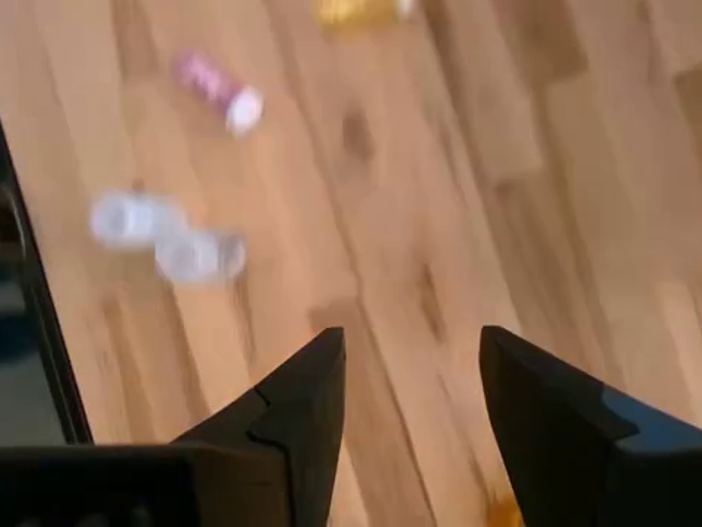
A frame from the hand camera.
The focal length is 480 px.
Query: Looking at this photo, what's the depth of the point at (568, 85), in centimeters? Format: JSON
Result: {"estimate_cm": 28.9}
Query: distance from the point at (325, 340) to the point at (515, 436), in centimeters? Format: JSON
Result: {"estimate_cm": 4.0}
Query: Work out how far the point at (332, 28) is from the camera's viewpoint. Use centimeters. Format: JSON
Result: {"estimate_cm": 31.5}
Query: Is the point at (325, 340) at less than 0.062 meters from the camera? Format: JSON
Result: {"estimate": false}
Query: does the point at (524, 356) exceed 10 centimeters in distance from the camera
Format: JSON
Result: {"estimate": false}
